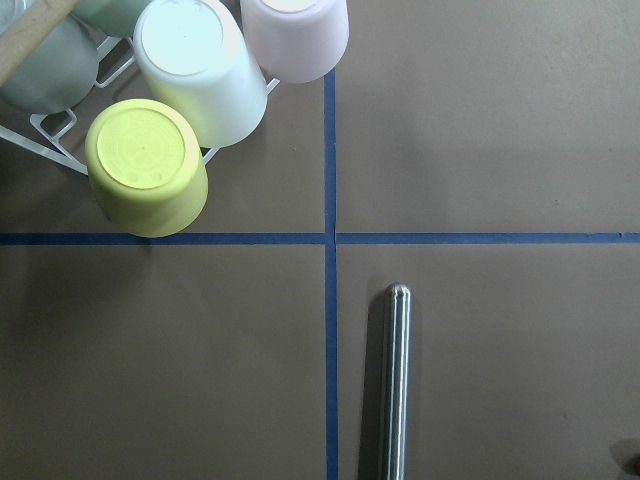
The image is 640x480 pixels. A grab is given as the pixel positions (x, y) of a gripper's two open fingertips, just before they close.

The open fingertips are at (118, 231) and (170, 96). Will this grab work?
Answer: Yes

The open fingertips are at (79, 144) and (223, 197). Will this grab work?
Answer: Yes

